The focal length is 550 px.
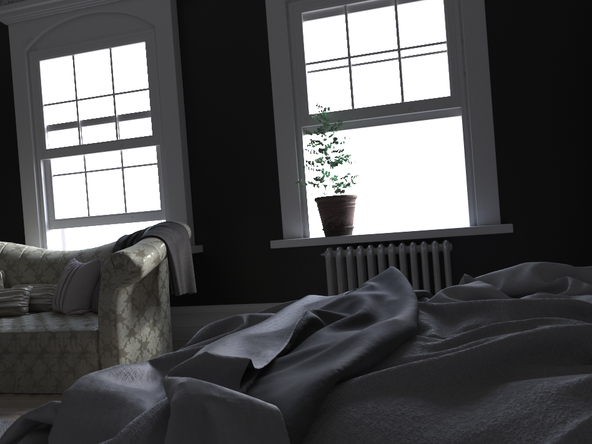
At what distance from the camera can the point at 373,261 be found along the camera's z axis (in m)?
4.54

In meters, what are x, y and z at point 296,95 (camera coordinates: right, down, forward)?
(0.01, -1.13, 4.95)

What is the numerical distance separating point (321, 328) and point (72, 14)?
5.08m

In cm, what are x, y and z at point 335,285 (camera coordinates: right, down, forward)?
(34, 55, 478)

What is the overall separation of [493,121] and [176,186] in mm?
2864

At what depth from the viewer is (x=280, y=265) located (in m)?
5.12

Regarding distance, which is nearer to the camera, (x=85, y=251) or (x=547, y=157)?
(x=547, y=157)

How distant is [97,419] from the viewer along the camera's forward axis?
1001 millimetres

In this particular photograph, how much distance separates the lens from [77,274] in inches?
176

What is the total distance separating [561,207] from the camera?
448 cm

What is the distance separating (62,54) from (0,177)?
1.50 meters

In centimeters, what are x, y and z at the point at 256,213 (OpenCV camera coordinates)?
(-37, -8, 518)

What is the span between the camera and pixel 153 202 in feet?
17.8

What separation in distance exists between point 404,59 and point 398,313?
11.6 ft

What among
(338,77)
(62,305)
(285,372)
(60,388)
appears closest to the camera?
(285,372)

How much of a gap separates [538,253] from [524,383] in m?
3.83

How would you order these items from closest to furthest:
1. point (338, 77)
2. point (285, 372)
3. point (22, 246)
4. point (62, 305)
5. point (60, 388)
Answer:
point (285, 372), point (60, 388), point (62, 305), point (338, 77), point (22, 246)

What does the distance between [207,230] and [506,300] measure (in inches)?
156

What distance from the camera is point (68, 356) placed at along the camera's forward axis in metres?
3.79

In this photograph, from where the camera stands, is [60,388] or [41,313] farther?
[41,313]

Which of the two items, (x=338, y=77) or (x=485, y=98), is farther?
(x=338, y=77)

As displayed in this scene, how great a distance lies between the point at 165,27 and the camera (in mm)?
5254

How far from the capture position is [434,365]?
3.67 ft
